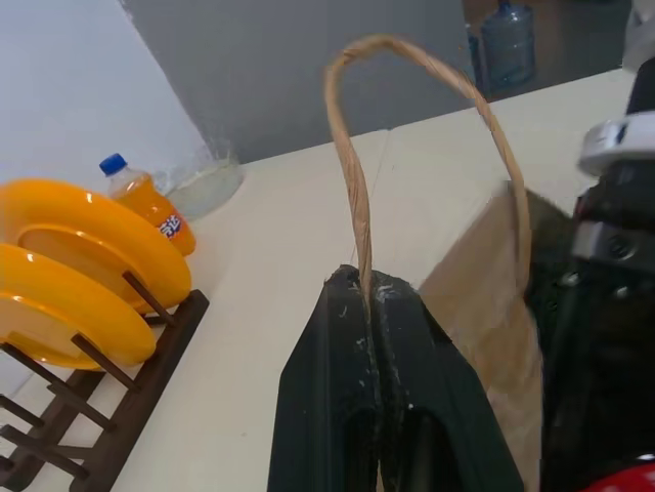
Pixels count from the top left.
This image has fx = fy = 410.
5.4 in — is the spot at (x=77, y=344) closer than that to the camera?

no

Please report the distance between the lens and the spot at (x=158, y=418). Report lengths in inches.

13.7

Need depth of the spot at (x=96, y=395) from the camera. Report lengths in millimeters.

399

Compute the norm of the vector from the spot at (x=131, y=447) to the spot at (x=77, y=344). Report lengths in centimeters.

9.7

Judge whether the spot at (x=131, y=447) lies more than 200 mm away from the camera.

yes

